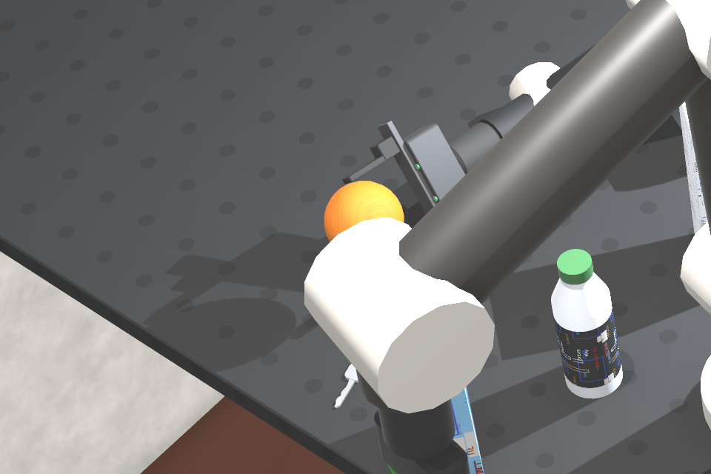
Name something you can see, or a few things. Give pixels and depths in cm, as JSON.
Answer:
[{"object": "bottle", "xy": [585, 327], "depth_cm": 223.9}]

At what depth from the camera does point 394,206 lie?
2339 millimetres

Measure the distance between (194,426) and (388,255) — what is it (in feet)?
5.801

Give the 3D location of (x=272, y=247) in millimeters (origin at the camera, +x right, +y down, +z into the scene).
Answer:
(-81, 10, 2508)

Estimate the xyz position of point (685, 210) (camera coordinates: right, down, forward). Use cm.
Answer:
(31.2, -2.5, 244.4)

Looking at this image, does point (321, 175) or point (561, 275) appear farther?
point (321, 175)

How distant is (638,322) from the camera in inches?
92.90

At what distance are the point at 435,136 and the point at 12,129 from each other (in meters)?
0.532

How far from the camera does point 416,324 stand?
6.074ft

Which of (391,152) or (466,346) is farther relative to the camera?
(391,152)

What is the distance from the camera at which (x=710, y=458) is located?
2.239m

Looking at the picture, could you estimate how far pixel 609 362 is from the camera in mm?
2282

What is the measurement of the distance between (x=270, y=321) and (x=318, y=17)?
42.5cm

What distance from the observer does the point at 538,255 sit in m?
2.438

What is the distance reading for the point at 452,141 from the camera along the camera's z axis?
239.9 cm

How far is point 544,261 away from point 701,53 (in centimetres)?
59.5

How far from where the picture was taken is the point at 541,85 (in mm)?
2430

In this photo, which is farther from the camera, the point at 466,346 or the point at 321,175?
the point at 321,175
